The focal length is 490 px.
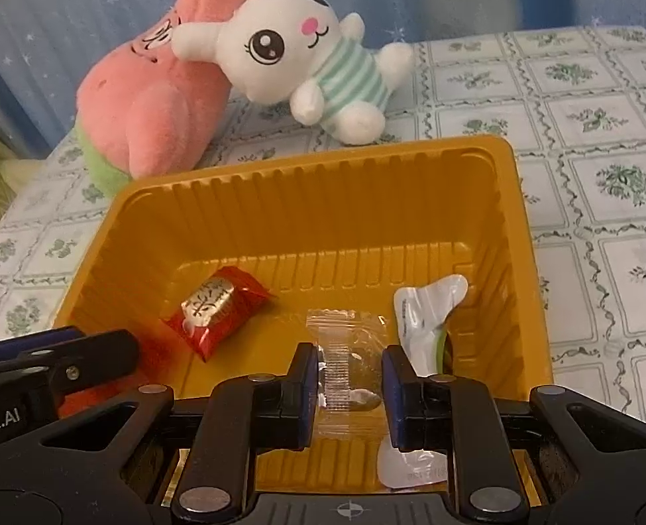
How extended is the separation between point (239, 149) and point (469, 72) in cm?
24.5

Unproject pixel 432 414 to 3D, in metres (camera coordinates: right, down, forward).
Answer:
(0.021, 0.029, 0.091)

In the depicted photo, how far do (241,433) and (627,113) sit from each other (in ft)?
1.397

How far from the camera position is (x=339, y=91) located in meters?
0.390

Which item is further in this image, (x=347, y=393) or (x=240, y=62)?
(x=240, y=62)

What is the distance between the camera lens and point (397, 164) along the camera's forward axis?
28.9cm

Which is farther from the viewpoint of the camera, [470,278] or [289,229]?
[289,229]

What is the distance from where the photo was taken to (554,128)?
1.221 feet

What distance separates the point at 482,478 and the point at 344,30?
407mm

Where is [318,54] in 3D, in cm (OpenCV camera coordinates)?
(-0.5, -16.8, 37.9)

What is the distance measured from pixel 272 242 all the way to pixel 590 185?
0.233 m

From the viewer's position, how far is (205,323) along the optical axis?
11.54 inches

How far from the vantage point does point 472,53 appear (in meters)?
0.494

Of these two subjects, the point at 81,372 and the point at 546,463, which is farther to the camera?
the point at 81,372

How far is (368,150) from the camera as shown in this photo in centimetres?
29.3

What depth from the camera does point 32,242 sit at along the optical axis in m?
0.471

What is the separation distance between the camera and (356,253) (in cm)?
33.2

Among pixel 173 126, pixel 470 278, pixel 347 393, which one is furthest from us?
pixel 173 126

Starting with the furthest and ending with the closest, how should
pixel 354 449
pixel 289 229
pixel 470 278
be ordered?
pixel 289 229
pixel 470 278
pixel 354 449

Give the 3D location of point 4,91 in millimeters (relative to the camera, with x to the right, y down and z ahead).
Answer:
(-860, -442, 1068)

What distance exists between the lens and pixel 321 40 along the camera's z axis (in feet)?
1.238

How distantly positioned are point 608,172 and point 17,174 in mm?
1257

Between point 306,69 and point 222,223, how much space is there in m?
0.146
